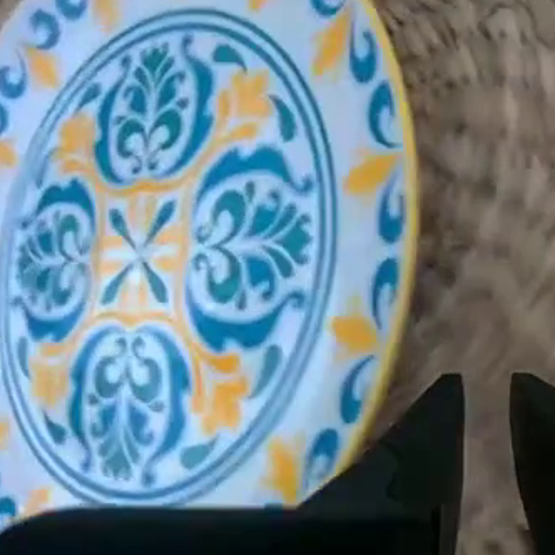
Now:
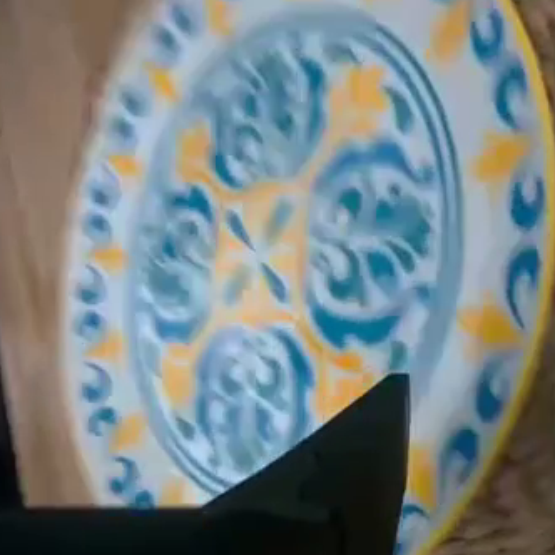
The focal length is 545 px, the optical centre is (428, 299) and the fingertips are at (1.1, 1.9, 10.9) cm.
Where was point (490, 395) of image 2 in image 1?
[352, 398]
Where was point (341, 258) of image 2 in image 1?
[222, 261]
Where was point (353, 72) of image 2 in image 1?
[240, 78]
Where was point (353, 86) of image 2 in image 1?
[240, 91]
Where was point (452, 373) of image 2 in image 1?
[320, 377]
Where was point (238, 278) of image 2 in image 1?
[117, 276]
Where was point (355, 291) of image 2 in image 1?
[234, 295]
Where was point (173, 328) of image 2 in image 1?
[45, 326]
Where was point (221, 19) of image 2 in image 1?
[106, 8]
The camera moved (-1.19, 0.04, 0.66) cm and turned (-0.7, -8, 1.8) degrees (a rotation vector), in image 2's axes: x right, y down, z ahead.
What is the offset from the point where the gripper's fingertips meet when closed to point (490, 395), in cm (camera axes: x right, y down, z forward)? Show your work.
Same point in image 1: (352, 398)
Lens distortion: small
With the camera's turn undone = (352, 398) rotated by (0.7, 8, -1.8) degrees = (432, 391)
Parallax in x = 432 − 490 = -58 px
Pixels from centre = 432 − 428 = 4 px
Depth = (focal length × move right − pixels from centre × move ahead) / parallax = (545 × (-1.19) − 4 × 0.66) / (-58) = (-648.55 − 2.64) / (-58) = -651.19 / (-58) = 11.2 cm
Right of the camera = (x − centre x) × depth / focal length = (490 − 428) × 11.2 / 545 = 1.3 cm
Down from the camera = (y − centre y) × depth / focal length = (395 − 299) × 11.2 / 545 = 2.0 cm
From the fingertips = (right, down, depth) − fingertips = (1.3, 2.0, 11.2) − (1.1, 1.9, 10.9) = (0.2, 0.1, 0.3) cm
Between the fingers? yes
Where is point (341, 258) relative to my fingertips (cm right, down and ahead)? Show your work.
Same point in image 1: (222, 261)
Lens distortion: small
With the camera's turn undone = (222, 261) rotated by (0.7, 8, -1.8) degrees = (304, 261)
Parallax in x = 304 − 341 = -37 px
Pixels from centre = 304 − 428 = -124 px
Depth = (focal length × move right − pixels from centre × move ahead) / parallax = (545 × (-1.19) − (-124) × 0.66) / (-37) = (-648.55 − (-81.84)) / (-37) = -566.71 / (-37) = 15.3 cm
Right of the camera = (x − centre x) × depth / focal length = (341 − 428) × 15.3 / 545 = -2.4 cm
Down from the camera = (y − centre y) × depth / focal length = (258 − 299) × 15.3 / 545 = -1.2 cm
From the fingertips = (right, down, depth) − fingertips = (-2.4, -1.2, 15.3) − (1.1, 1.9, 10.9) = (-3.5, -3.1, 4.4) cm
Between the fingers? no
